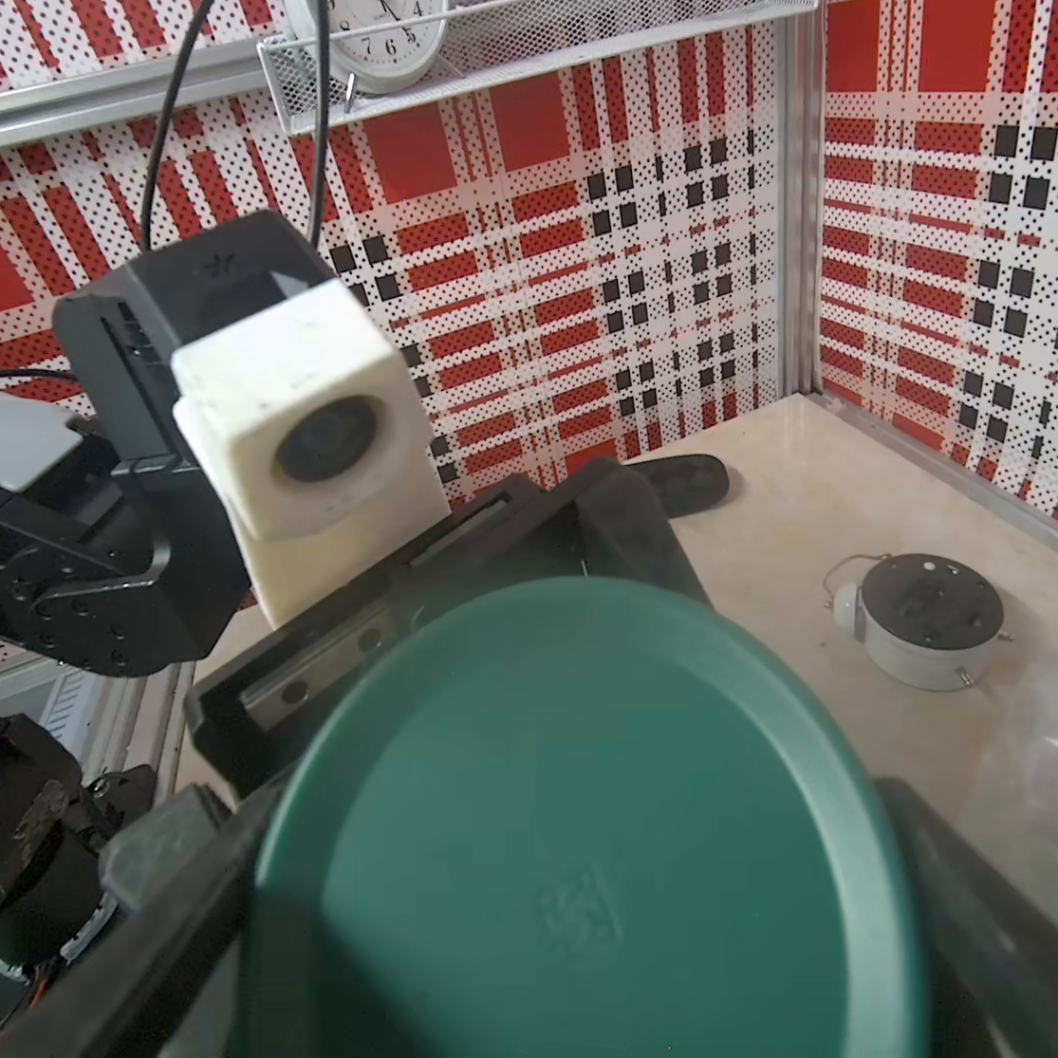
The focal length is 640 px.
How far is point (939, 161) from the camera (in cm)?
56.6
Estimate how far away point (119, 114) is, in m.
0.476
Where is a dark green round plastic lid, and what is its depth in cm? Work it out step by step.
Position in the image: (581, 854)
Endpoints: (276, 817), (883, 817)
Apparent size = 883 - 276 = 607 px
Physical size ≈ 7.8 cm
Distance from the camera = focal length * physical size / apparent size = 640 * 7.8 / 607 = 8.2 cm
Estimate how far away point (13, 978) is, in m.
0.381
